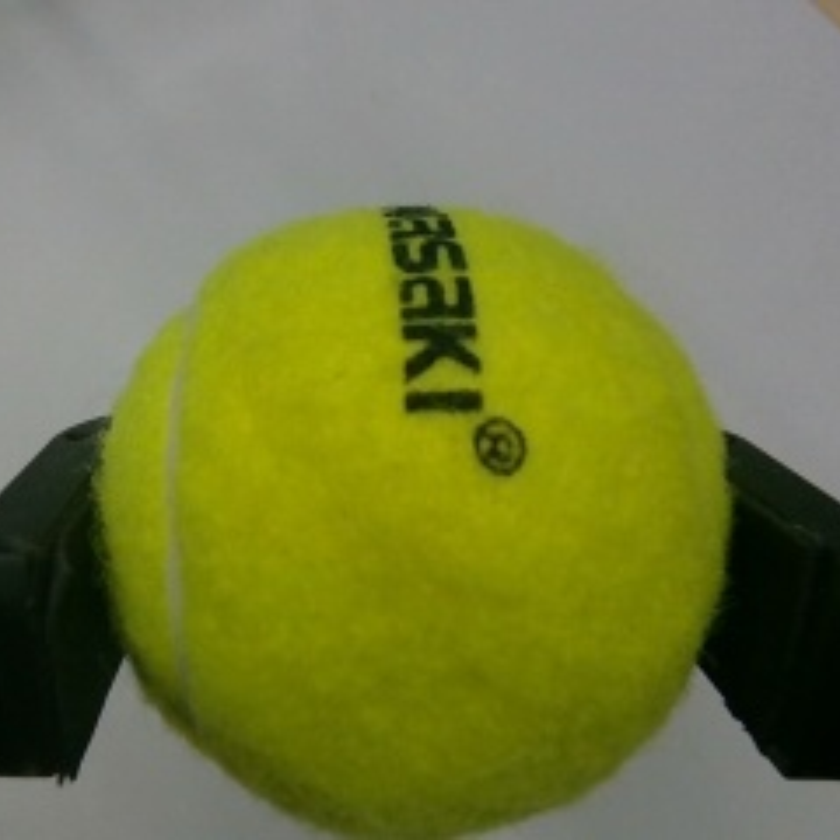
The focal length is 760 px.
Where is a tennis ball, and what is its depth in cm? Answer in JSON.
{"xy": [414, 502], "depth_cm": 6.0}
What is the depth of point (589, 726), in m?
0.063
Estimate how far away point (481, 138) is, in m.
0.245
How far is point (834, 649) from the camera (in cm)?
7.0
